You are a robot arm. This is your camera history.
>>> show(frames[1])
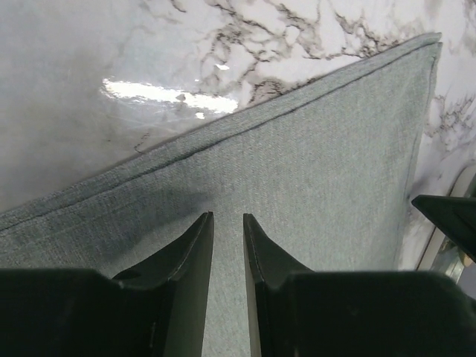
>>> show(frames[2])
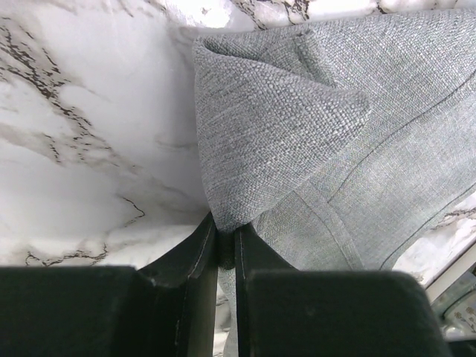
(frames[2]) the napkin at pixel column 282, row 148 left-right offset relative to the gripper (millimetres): 21 to the right
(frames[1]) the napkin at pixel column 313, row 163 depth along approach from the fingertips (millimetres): 59
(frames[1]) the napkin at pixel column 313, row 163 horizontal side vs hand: right
